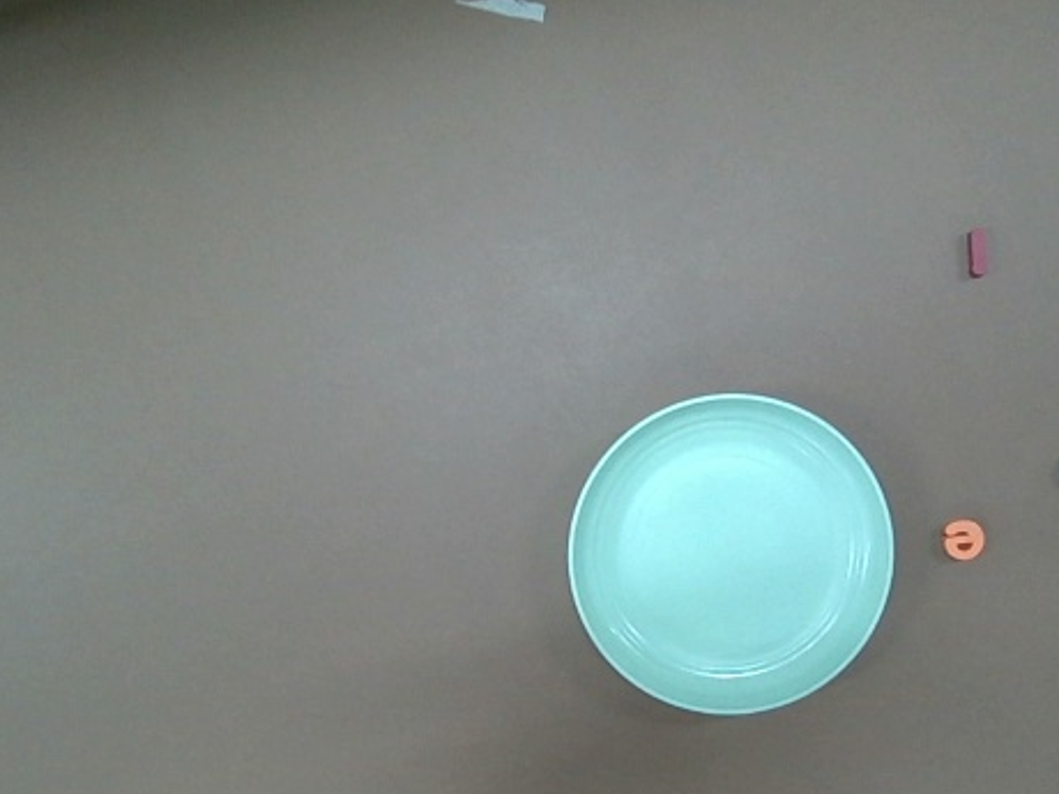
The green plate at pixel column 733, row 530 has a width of 20 centimetres.
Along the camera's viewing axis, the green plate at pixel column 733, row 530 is 56 centimetres out.
